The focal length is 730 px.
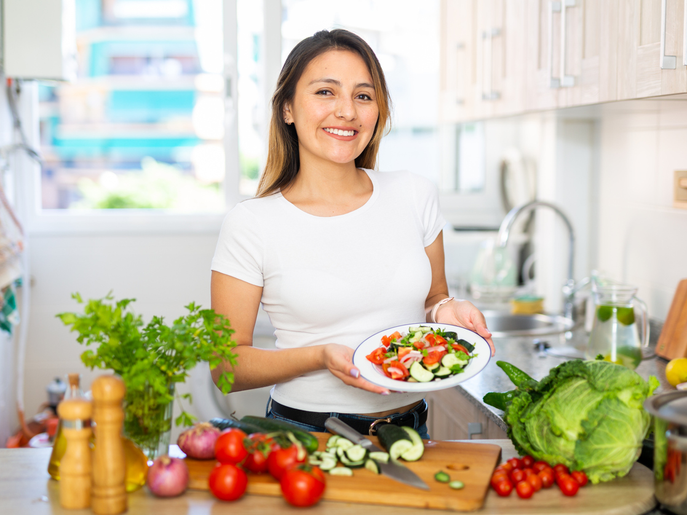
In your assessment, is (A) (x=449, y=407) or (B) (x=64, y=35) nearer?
(A) (x=449, y=407)

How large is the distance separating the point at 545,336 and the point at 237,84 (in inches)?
64.8

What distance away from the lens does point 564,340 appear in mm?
2222

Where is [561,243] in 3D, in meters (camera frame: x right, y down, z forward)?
(0.81, -0.05, 2.72)

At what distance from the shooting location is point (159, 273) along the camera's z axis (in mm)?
3010

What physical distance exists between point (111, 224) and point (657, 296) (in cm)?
210

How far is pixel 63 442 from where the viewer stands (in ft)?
3.55

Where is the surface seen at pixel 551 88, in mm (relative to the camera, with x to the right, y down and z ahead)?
(543, -439, 1902)

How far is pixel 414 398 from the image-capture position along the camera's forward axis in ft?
5.03

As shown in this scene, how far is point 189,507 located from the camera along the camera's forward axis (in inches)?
40.6

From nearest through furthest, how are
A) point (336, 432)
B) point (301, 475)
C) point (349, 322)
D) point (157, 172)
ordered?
point (301, 475)
point (336, 432)
point (349, 322)
point (157, 172)

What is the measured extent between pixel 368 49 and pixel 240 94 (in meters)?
1.68

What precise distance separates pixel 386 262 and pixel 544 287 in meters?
1.48

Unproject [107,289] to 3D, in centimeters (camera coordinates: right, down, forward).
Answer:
(-96, 13, 298)

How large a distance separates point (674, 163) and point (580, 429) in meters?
1.23

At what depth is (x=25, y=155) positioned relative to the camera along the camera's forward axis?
2.98 metres

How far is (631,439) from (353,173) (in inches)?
31.4

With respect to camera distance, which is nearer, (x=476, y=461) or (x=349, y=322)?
(x=476, y=461)

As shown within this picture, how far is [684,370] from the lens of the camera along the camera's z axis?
1627 mm

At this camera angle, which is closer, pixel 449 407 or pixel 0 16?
pixel 449 407

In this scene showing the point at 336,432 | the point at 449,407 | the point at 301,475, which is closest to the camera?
the point at 301,475

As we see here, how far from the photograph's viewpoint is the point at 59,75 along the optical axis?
102 inches

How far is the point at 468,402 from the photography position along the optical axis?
1.88 m
